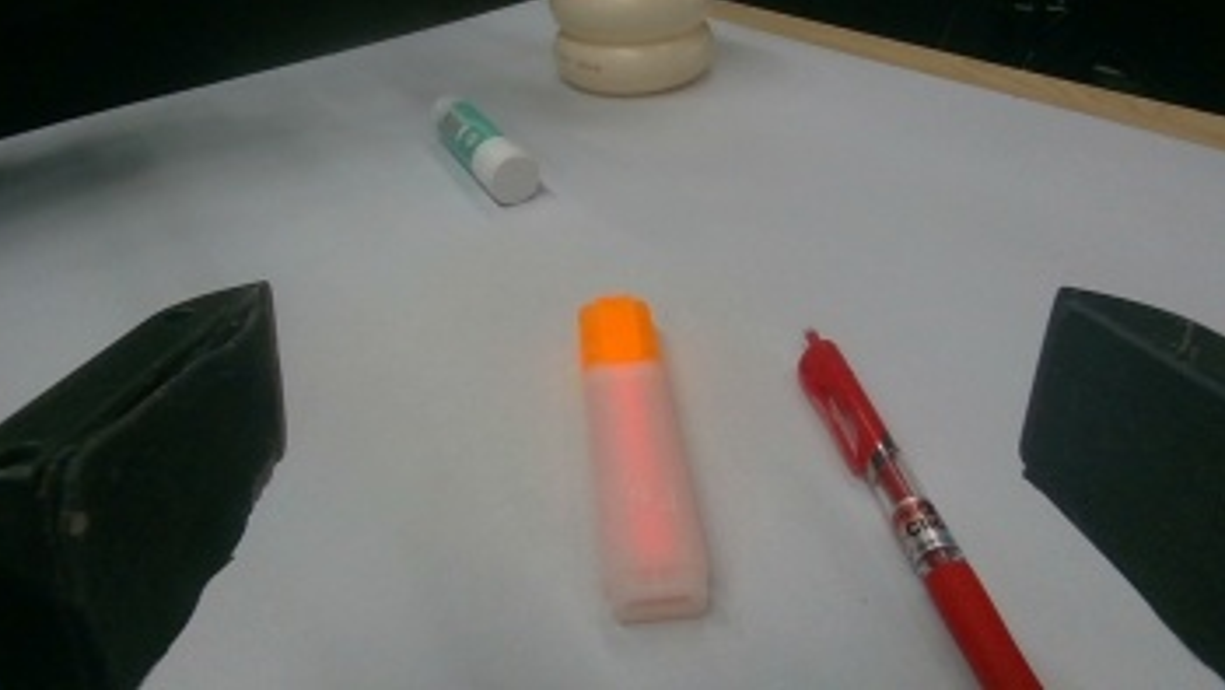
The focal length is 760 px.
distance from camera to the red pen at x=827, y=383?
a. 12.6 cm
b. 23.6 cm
b.
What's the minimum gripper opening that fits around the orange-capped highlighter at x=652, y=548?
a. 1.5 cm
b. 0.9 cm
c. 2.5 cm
c.
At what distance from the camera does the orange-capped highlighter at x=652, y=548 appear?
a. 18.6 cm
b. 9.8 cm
a.
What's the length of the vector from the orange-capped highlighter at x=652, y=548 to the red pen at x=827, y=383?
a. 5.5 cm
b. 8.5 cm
b.
